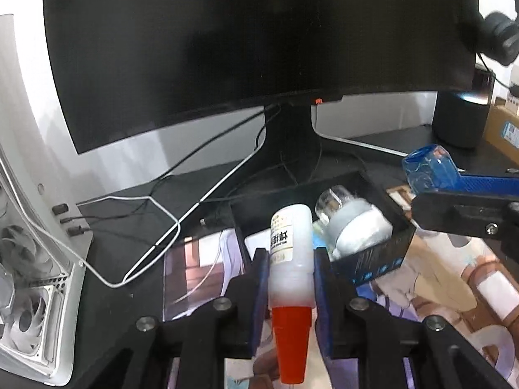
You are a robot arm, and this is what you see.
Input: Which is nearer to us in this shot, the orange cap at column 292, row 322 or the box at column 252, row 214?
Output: The orange cap at column 292, row 322 and the box at column 252, row 214 differ in depth, and the closer of them is the orange cap.
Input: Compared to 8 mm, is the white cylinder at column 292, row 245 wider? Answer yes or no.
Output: Yes
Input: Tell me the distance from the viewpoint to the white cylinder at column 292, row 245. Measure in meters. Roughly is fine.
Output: From where the picture was taken, the white cylinder at column 292, row 245 is about 0.11 m away.
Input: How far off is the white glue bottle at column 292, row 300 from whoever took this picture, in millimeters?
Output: The camera is separated from the white glue bottle at column 292, row 300 by 102 mm.
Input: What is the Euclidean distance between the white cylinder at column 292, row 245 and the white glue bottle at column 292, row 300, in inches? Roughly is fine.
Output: The distance separating the white cylinder at column 292, row 245 and the white glue bottle at column 292, row 300 is roughly 1 in.
